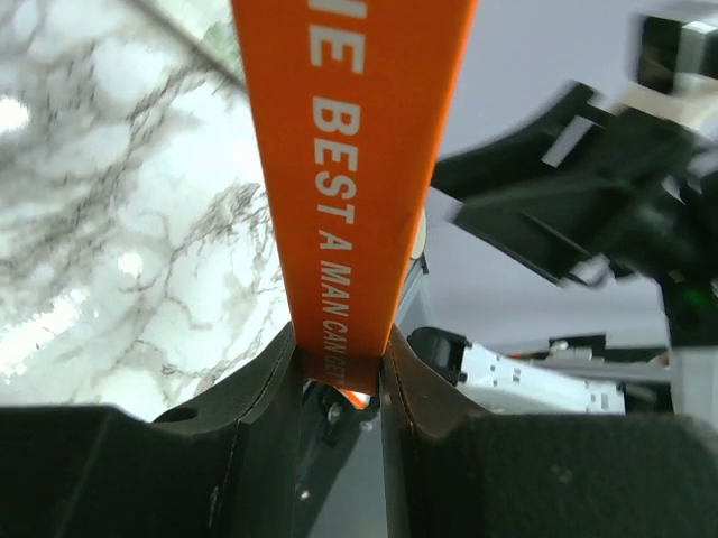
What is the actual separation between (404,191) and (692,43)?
0.262 meters

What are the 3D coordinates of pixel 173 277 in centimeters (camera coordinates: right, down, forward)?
(-15.3, 0.2, 35.4)

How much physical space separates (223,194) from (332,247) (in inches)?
14.21

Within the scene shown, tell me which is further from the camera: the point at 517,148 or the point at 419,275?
the point at 419,275

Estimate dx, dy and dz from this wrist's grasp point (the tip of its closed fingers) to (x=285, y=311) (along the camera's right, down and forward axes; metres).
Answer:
(-0.078, 0.021, 0.333)

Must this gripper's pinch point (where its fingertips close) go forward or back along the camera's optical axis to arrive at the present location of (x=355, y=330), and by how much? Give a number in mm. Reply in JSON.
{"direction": "back", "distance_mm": 46}

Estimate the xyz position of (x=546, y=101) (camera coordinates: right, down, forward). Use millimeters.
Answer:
(264, -247, 623)

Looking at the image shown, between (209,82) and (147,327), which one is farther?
(209,82)

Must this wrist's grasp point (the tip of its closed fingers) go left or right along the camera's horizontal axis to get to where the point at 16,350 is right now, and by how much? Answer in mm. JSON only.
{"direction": "left", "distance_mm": 197}

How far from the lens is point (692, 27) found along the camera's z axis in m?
0.226

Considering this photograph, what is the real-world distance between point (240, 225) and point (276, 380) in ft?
1.166

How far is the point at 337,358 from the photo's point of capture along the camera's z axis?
0.122m

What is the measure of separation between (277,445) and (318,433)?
46.7cm

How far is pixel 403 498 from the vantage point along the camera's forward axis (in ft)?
0.201

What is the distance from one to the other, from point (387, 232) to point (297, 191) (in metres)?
0.015

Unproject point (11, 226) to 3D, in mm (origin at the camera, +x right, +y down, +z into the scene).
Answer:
(-206, -28, 256)

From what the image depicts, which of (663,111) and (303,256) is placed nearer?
(303,256)

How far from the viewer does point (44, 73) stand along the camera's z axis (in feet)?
0.901

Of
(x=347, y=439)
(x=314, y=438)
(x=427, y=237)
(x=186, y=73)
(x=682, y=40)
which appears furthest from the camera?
(x=427, y=237)

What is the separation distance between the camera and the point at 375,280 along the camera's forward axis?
8.2cm

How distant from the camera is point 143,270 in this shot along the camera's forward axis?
1.086 ft

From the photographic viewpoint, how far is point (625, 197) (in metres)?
0.231

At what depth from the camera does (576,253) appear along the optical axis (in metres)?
0.249

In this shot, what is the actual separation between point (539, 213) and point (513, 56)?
475 millimetres

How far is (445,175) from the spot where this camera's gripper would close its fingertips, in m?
0.160

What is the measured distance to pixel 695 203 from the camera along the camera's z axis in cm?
27.8

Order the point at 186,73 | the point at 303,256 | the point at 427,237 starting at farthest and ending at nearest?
the point at 427,237 → the point at 186,73 → the point at 303,256
